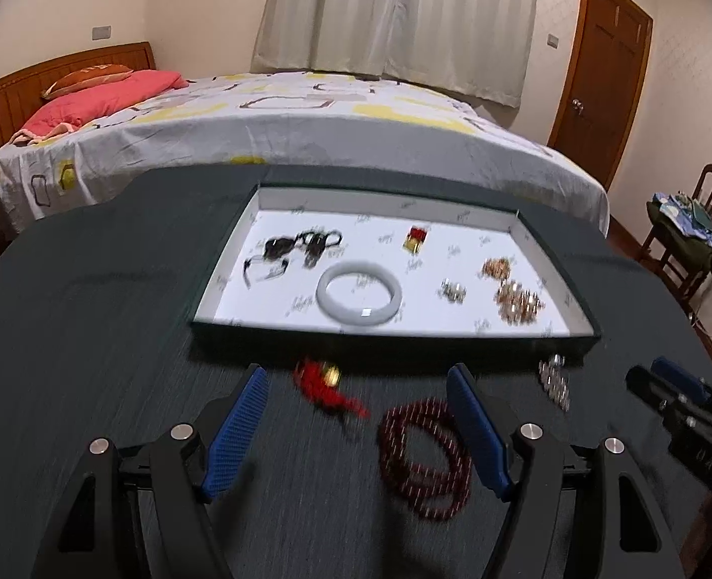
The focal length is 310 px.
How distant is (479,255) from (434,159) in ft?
0.97

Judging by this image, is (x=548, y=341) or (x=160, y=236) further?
(x=160, y=236)

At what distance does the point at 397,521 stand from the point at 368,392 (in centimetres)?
8.5

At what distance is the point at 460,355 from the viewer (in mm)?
203

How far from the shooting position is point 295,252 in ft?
0.94

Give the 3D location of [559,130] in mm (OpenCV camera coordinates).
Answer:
(1454, -1147, 1653)

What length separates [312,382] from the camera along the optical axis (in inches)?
7.21

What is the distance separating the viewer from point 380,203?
347mm

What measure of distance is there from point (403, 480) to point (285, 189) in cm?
30.5

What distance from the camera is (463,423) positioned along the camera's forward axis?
9.4 centimetres

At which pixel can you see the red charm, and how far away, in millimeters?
(326, 387), 184 millimeters

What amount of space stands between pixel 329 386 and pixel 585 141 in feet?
8.49

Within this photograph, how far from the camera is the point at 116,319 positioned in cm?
20.2

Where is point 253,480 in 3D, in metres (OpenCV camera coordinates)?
(-0.056, 0.104, 0.139)

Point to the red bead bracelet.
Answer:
(424,462)

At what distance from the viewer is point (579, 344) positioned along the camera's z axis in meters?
0.21

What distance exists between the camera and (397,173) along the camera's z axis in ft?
1.72

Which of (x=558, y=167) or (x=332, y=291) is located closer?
(x=332, y=291)
